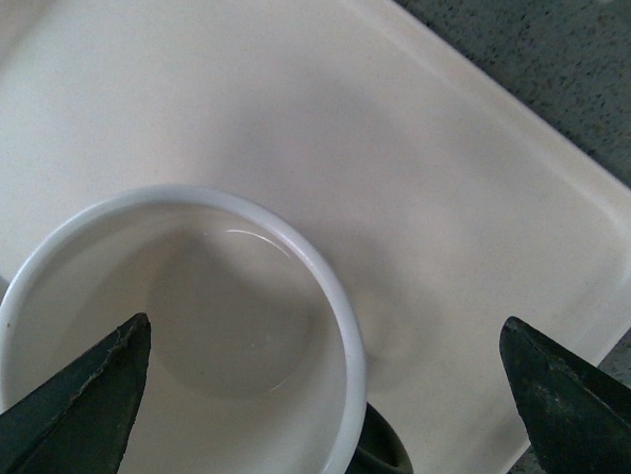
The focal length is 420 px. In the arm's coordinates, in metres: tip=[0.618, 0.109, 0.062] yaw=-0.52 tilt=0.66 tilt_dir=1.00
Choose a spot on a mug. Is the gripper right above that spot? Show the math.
Mug: pixel (254, 398)
Where the gripper would land: (323, 327)
Gap right in the picture ≈ -0.019 m
Gap up in the picture ≈ -0.039 m
Picture right, in the arm's axes = (cos(yaw), sin(yaw)) = (cos(-0.52), sin(-0.52)) = (0.868, -0.497)
Picture up, in the arm's axes = (-sin(yaw), cos(yaw)) = (0.497, 0.868)
Move = gap right · picture right + gap up · picture up = -0.019 · (0.868, -0.497) + (-0.039) · (0.497, 0.868) = (-0.036, -0.024) m
Target = tip + move = (0.618, 0.109) + (-0.036, -0.024) = (0.582, 0.085) m
Distance to move = √((-0.036)² + (-0.024)²) = 0.043 m
Lined up (within 0.02 m)? 0.043 ≥ 0.02, so no
